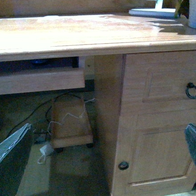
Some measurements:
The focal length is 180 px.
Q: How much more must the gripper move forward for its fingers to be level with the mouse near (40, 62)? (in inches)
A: About 12.8 in, forward only.
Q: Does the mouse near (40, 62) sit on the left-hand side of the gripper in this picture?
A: yes
